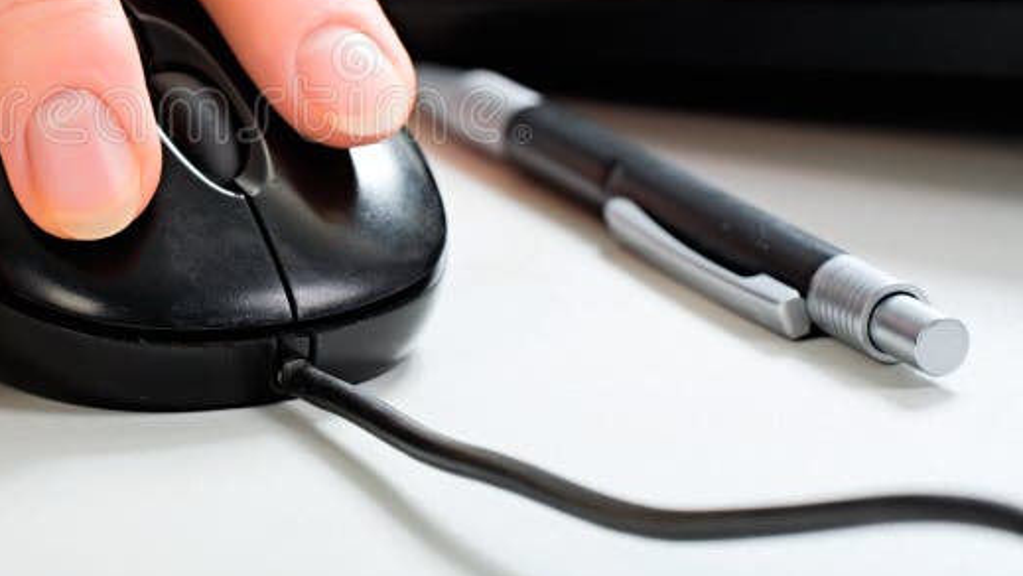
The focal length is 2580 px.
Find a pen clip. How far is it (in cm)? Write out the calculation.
Pixel: (708, 273)
Opposite edges: (602, 212), (809, 330)
Size in the image = √((809 - 602)² + (330 - 212)²) = 238 px
Physical size ≈ 2.9 cm
Distance = focal length × physical size / size in the image = 2580 × 2.9 / 238 = 31.4 cm
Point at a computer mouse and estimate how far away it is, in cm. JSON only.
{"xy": [198, 239], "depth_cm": 29.6}
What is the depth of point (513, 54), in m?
0.386
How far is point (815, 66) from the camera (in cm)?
35.8
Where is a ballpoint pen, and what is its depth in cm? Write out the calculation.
Pixel: (700, 227)
Opposite edges: (420, 73), (956, 365)
Size in the image = √((956 - 420)² + (365 - 73)²) = 610 px
Physical size ≈ 7.6 cm
Distance = focal length × physical size / size in the image = 2580 × 7.6 / 610 = 32.1 cm
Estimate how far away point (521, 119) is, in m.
0.360
